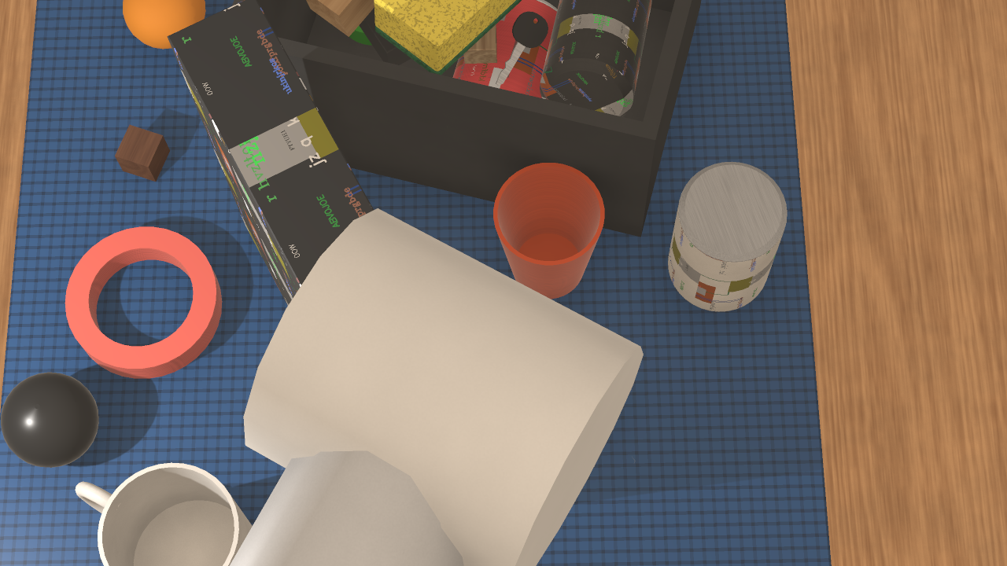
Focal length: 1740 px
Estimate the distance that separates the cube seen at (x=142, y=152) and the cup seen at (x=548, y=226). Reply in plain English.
Looks like 1.0ft.
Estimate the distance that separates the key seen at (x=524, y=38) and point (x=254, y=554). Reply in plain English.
Looks like 2.3ft.
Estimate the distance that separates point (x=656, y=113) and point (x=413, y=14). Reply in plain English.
Looks like 0.6ft.
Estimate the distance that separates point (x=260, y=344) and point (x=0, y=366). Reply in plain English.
Looks like 3.1ft.
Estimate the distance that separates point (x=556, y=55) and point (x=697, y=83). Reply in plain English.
Looks like 0.5ft.
